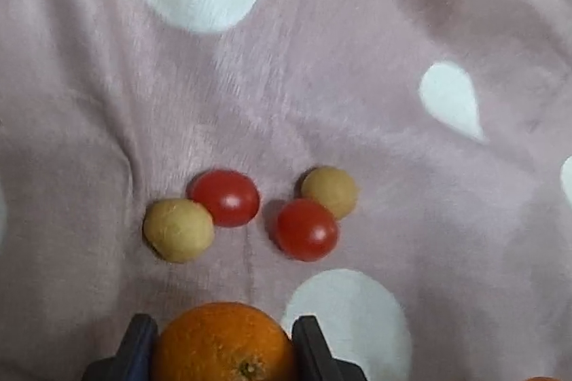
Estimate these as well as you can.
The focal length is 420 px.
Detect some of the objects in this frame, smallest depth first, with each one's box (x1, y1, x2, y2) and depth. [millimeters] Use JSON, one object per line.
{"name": "yellow round fruit", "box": [143, 199, 214, 264], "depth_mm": 158}
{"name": "red cherry tomato", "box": [188, 168, 260, 228], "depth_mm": 174}
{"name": "red cherry tomato", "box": [275, 198, 339, 261], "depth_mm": 176}
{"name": "yellow round fruit", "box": [301, 166, 359, 221], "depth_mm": 190}

